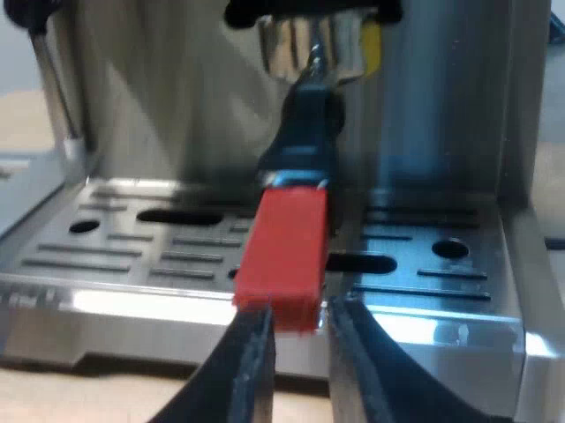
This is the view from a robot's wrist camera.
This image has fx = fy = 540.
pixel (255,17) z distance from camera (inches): 10
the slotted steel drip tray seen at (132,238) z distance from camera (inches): 13
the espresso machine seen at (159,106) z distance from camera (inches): 14
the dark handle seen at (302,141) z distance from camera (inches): 7
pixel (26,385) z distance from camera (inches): 12
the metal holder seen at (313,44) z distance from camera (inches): 10
